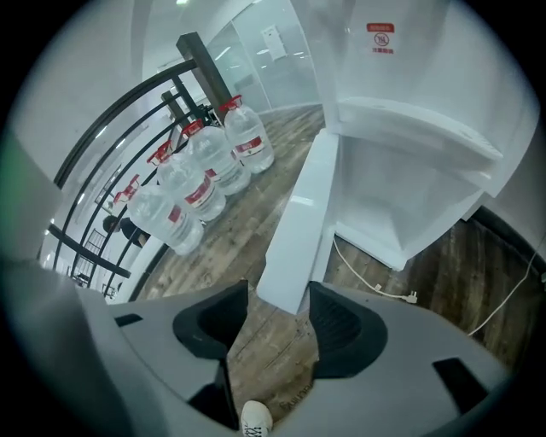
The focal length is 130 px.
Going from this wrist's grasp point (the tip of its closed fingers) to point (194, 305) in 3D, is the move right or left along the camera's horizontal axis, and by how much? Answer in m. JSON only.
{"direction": "left", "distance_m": 0.036}

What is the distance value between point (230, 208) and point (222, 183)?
0.177m

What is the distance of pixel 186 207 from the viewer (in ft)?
2.250

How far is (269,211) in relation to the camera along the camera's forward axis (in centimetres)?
68.7

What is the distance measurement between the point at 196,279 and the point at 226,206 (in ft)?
1.627

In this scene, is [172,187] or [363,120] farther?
[172,187]

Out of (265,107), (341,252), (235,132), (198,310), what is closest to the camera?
(198,310)

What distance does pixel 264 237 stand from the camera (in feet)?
1.984

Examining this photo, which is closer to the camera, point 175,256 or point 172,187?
point 172,187

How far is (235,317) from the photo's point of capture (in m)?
0.077

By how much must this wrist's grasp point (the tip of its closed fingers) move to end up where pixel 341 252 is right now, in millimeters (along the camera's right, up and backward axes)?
(260, -65, -339)

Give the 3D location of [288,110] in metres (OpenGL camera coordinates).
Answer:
(0.266, 2.057, -1.961)

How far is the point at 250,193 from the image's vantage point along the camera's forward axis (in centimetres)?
83.4

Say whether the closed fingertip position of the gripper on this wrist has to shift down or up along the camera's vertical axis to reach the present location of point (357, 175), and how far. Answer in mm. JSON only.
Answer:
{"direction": "up", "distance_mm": 145}

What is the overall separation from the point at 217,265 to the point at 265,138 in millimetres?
853

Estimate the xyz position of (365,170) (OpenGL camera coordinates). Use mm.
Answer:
(171, 95, -204)

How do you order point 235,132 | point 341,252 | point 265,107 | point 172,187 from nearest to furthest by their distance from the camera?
1. point 341,252
2. point 172,187
3. point 235,132
4. point 265,107

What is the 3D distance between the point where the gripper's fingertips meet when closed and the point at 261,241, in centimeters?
50.1

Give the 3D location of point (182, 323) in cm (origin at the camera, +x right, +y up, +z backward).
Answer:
(-4.1, -4.6, -4.1)

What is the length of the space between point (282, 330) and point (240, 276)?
0.285 m

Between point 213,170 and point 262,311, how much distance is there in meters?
0.783

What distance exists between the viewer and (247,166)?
0.899 meters

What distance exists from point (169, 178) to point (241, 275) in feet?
2.009

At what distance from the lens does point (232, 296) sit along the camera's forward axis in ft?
0.248

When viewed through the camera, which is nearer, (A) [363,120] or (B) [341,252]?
(A) [363,120]

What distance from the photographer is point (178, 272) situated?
68.2cm

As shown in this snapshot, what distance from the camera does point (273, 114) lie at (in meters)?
2.082
